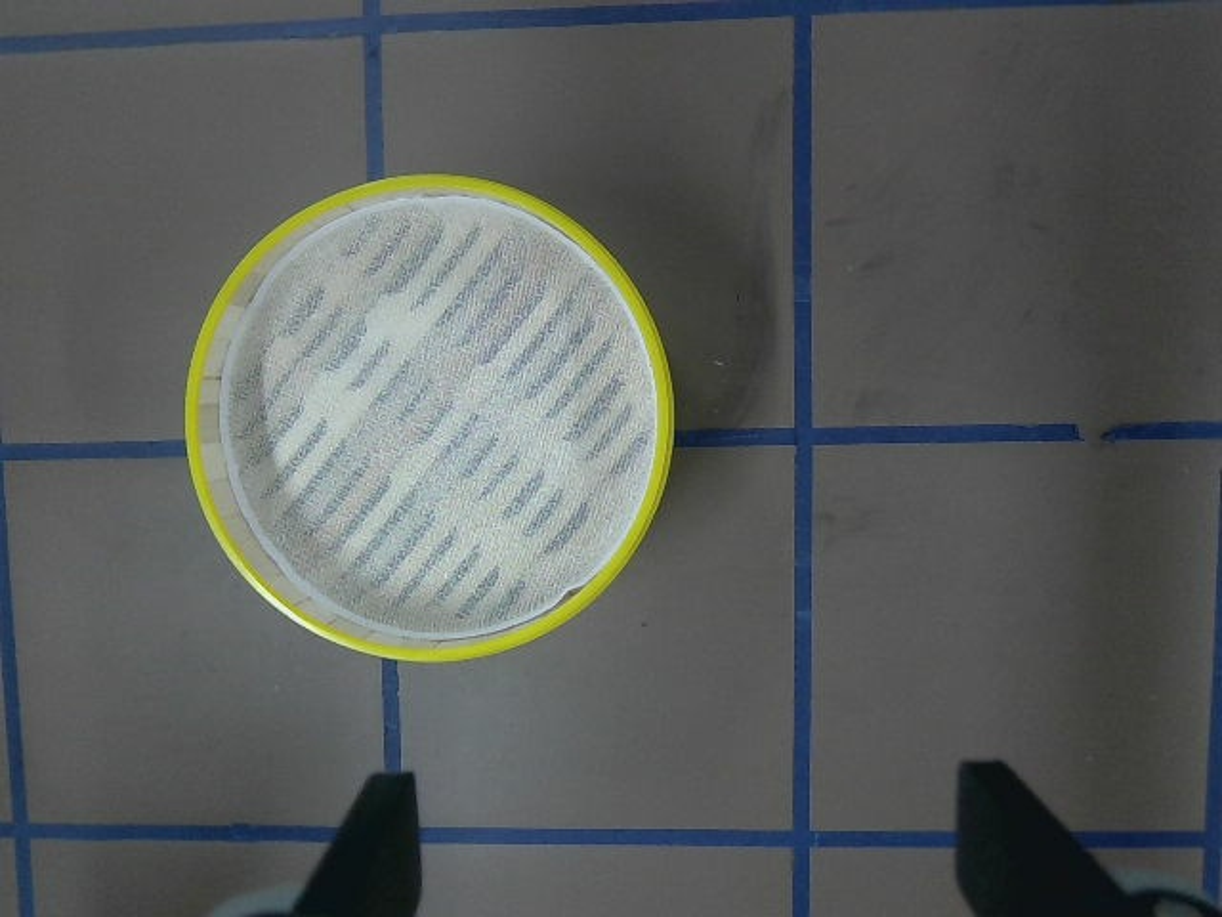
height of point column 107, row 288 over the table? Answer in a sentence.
Measured up from the table, point column 107, row 288 is at 0.0 centimetres.

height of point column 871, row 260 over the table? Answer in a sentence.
Point column 871, row 260 is 0.0 centimetres above the table.

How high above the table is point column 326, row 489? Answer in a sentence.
Relative to the table, the height of point column 326, row 489 is 8.7 centimetres.

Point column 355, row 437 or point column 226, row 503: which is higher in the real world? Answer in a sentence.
The one that's higher is point column 226, row 503.

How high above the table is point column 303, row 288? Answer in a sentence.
Relative to the table, the height of point column 303, row 288 is 9.2 centimetres.

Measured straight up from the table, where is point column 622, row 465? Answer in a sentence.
Point column 622, row 465 is 8.8 centimetres above the table.

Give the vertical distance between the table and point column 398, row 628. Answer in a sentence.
Point column 398, row 628 is 9.7 centimetres above the table.

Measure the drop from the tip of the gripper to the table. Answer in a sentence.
To bring its tips level with the table, the hand must descend 35.3 centimetres.

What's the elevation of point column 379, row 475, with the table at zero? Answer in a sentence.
Point column 379, row 475 is 8.7 centimetres above the table.

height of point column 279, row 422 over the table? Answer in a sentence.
Relative to the table, the height of point column 279, row 422 is 8.8 centimetres.

